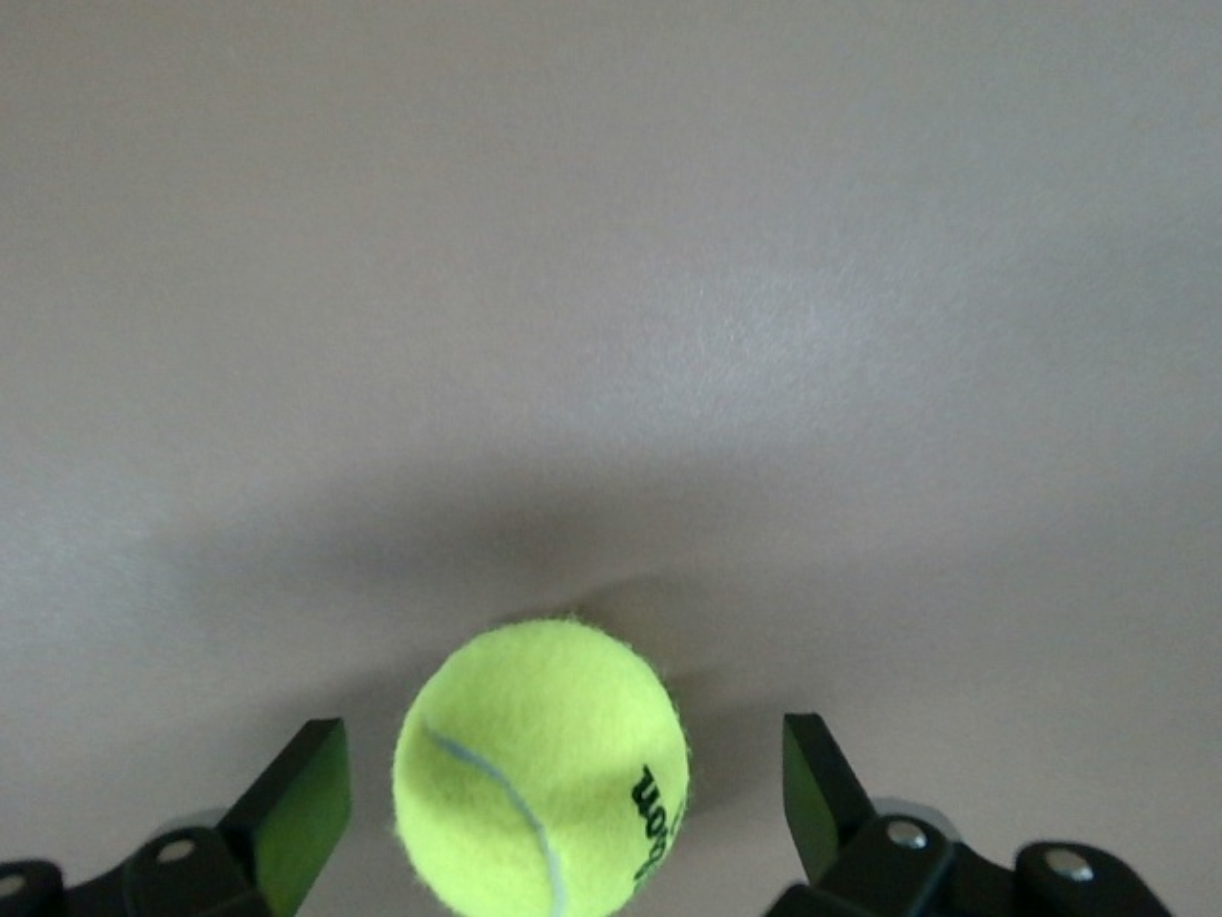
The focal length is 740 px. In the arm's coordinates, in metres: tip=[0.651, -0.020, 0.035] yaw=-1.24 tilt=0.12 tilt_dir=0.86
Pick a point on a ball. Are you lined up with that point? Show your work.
Ball: at (539, 768)
Going straight down, the gripper lands at: (566, 730)
Offset right in the picture ~ -0.003 m
Offset up in the picture ~ -0.003 m
Picture right, in the arm's axes = (cos(yaw), sin(yaw)) = (cos(-1.24), sin(-1.24)) = (0.325, -0.946)
Picture up, in the arm's axes = (-sin(yaw), cos(yaw)) = (0.946, 0.325)
Move = offset right * picture right + offset up * picture up = -0.003 * (0.325, -0.946) + (-0.003) * (0.946, 0.325) = (-0.004, 0.002) m
New position = tip + move = (0.651, -0.020) + (-0.004, 0.002) = (0.647, -0.018) m
Distance to move = sqrt((-0.004)**2 + 0.002**2) = 0.004 m
Lined up (within 0.02 m)? 0.004 < 0.02, so yes
